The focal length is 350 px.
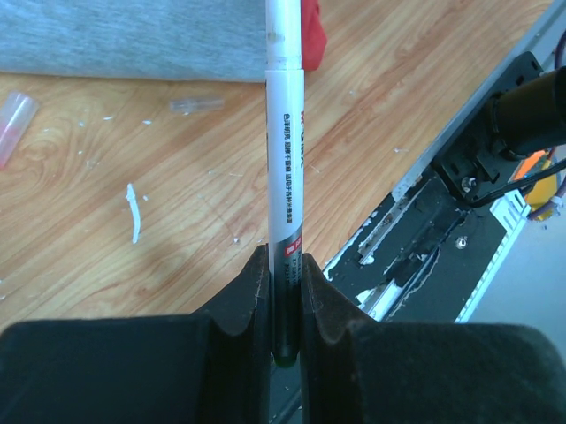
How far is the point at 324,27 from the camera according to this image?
26.6 centimetres

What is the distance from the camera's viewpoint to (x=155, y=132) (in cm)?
20.6

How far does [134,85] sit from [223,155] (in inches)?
2.59

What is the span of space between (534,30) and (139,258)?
471mm

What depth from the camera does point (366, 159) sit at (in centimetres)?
26.8

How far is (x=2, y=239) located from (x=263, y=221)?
13.9cm

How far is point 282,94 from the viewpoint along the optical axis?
3.30 inches

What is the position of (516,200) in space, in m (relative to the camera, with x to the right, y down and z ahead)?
(0.226, -0.015, 0.339)

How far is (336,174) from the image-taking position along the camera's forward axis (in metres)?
0.255

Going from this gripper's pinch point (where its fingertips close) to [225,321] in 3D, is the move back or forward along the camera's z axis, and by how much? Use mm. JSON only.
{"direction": "back", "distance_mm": 73}

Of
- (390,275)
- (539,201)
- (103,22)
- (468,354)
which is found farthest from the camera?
(539,201)

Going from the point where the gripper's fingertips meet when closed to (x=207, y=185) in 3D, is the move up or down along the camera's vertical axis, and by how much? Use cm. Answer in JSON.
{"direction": "up", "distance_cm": 3.7}

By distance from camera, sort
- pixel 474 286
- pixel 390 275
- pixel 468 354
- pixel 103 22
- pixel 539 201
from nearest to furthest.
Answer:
pixel 468 354 < pixel 103 22 < pixel 390 275 < pixel 474 286 < pixel 539 201

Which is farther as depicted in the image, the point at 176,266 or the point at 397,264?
the point at 397,264

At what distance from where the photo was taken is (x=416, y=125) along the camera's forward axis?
0.294 metres

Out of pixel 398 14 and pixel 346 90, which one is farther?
pixel 398 14

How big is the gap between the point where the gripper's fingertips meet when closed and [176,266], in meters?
0.085

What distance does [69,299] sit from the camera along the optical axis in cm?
17.9

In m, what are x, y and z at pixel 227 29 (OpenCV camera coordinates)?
(-0.036, -0.109, 0.201)

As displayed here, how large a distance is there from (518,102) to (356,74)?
145mm

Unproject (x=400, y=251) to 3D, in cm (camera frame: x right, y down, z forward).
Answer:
(8.8, 2.8, 27.2)

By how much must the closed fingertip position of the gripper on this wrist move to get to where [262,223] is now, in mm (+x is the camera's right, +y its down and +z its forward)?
(-16, -13, 78)

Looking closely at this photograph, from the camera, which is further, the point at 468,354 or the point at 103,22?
the point at 103,22

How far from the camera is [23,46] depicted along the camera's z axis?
164 millimetres

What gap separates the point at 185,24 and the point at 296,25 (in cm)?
14.0

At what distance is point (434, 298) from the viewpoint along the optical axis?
0.276 m
